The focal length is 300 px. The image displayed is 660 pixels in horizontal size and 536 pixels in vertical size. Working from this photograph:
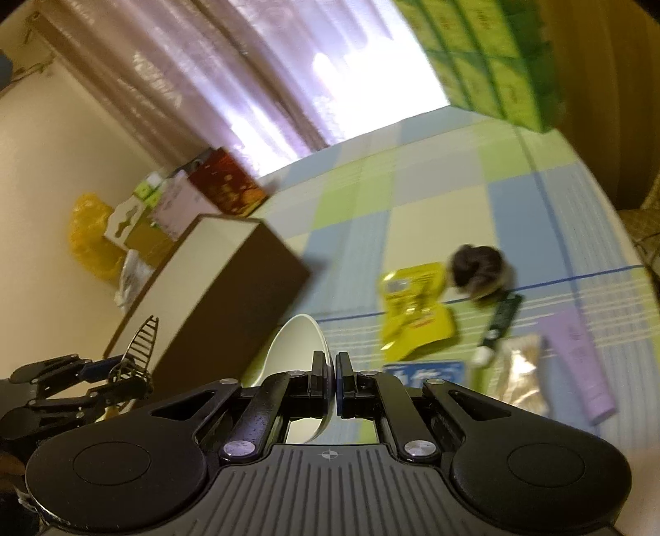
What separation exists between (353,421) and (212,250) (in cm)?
43.9

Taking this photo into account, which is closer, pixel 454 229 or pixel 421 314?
pixel 421 314

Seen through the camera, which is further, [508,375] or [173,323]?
[173,323]

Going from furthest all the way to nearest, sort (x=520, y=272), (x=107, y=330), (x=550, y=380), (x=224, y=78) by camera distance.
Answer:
1. (x=107, y=330)
2. (x=224, y=78)
3. (x=520, y=272)
4. (x=550, y=380)

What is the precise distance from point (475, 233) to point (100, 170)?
2110mm

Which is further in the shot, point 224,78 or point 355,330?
point 224,78

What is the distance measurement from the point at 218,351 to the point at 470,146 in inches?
19.25

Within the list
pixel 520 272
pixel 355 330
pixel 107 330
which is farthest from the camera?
pixel 107 330

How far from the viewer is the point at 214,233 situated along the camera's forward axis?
576mm

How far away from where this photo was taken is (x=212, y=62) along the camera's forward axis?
116.0 centimetres

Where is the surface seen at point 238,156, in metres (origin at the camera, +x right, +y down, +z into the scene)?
(-0.533, -0.770, 1.681)

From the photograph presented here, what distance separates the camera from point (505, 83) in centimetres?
33.5

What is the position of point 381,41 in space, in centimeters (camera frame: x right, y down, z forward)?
(23.9, -107.2, 102.8)

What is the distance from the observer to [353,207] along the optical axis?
0.493 metres

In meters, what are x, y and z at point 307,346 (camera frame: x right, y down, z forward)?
(-0.010, 0.032, 0.157)

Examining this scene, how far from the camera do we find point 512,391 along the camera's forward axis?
0.205m

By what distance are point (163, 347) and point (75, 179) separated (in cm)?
163.8

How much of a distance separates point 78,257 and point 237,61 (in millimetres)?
1345

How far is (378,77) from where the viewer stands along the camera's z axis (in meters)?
1.196

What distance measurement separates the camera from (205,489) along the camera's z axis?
4.4 cm

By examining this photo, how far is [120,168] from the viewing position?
160.2cm

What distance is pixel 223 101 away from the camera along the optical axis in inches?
53.57

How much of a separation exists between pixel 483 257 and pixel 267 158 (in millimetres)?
1638
